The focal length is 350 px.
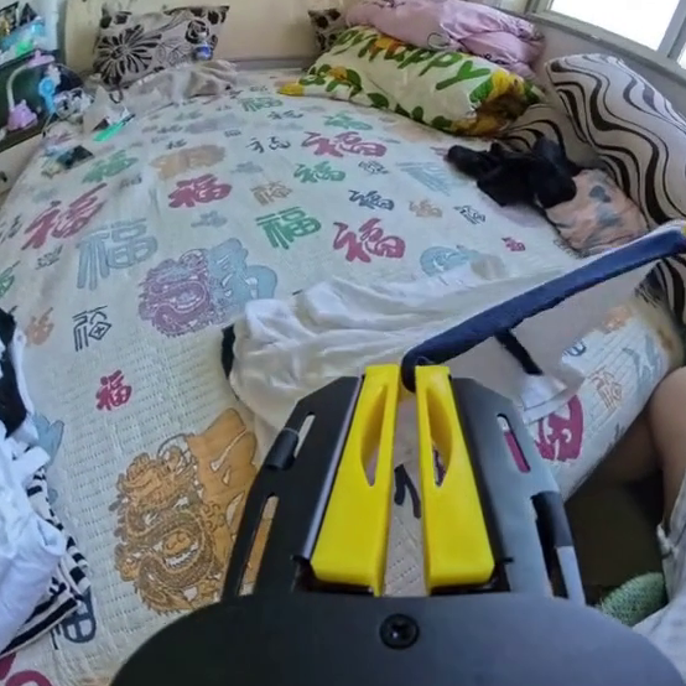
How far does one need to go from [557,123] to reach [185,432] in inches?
63.94

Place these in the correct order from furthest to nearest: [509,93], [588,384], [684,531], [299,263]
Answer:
[509,93] > [299,263] > [588,384] > [684,531]

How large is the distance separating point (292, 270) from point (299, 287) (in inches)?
1.82

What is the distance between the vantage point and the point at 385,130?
1168 millimetres

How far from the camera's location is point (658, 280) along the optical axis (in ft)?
2.460

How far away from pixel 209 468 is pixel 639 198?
45.78 inches

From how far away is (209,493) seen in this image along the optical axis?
1.206 feet

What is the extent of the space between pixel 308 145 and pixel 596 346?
95.2 centimetres

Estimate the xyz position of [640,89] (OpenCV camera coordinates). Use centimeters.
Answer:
(96.9, -91.9, 70.8)

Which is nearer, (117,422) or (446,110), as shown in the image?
(117,422)

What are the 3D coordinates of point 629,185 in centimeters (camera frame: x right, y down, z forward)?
(80.6, -48.3, 71.9)

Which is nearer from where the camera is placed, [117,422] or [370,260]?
[117,422]

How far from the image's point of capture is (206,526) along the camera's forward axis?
342mm

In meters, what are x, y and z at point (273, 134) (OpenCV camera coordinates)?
(-0.254, -0.681, 1.034)

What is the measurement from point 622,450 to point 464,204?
2.353 feet

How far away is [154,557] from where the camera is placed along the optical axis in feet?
1.024

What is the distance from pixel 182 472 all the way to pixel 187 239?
0.460m

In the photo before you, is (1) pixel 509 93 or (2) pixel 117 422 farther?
(1) pixel 509 93

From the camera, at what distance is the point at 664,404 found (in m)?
0.480

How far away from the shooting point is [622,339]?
56.3 centimetres

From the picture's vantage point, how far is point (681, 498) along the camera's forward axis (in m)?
0.328

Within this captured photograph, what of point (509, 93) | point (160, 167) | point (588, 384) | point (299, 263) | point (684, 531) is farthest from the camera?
point (509, 93)

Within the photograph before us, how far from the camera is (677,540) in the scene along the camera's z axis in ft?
0.961
